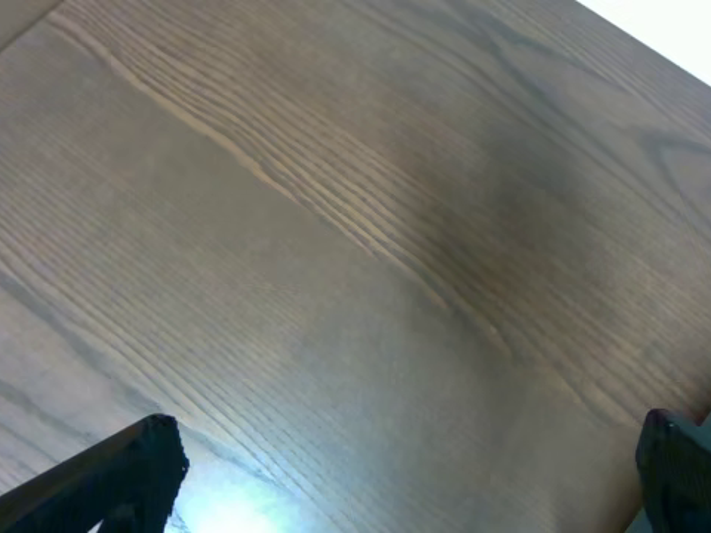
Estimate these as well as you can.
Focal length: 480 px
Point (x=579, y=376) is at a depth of 0.380 m.
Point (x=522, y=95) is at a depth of 0.450 m.
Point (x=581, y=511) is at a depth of 0.353 m.
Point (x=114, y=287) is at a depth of 0.398 m.
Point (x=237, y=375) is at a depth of 0.381 m.
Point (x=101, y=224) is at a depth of 0.413 m.
